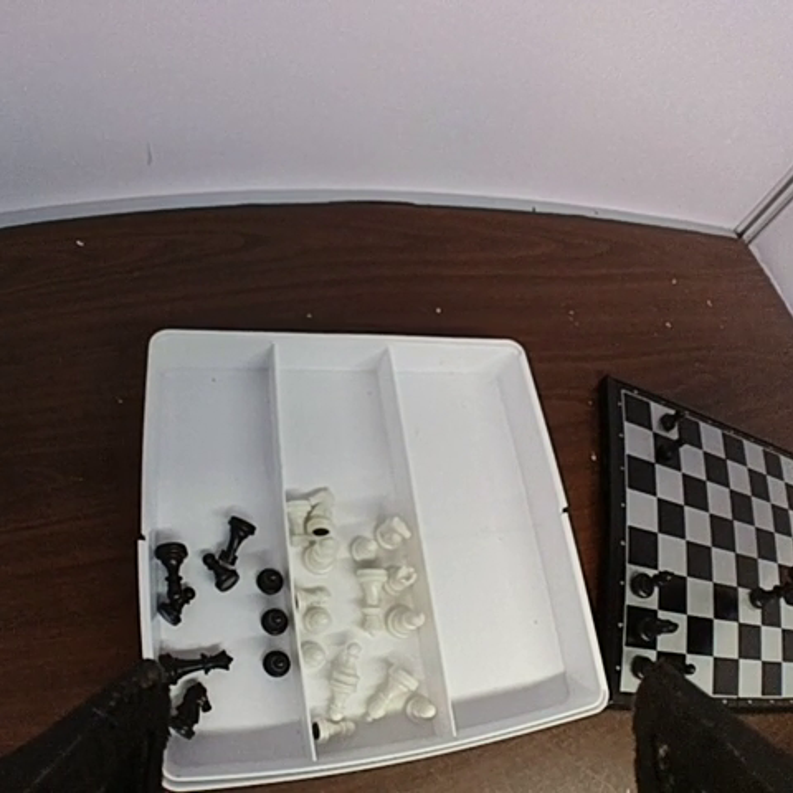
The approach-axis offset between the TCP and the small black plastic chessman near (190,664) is 13 centimeters.
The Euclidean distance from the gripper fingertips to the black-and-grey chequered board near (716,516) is 44 centimeters.
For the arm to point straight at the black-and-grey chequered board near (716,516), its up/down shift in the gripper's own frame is 17 centimeters down.
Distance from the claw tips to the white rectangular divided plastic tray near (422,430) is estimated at 31 centimeters.
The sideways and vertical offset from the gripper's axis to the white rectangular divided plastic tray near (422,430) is 1 centimeter right and 9 centimeters down.
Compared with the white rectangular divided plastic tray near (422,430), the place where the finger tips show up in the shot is lower.
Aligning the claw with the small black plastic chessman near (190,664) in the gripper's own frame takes 12 centimeters left and 15 centimeters down.
